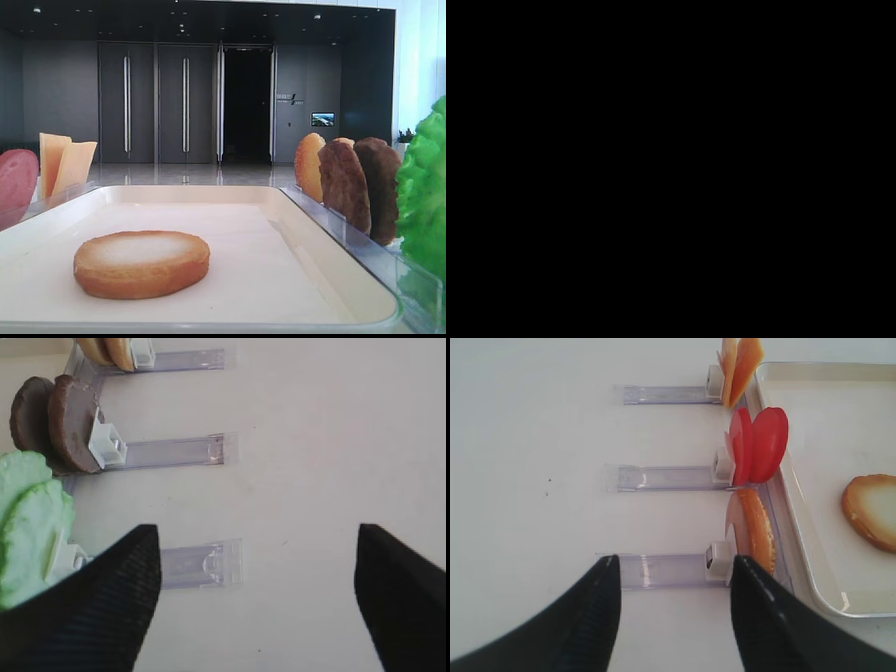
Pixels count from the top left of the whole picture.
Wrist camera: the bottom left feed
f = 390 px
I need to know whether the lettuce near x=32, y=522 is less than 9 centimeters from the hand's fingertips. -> no
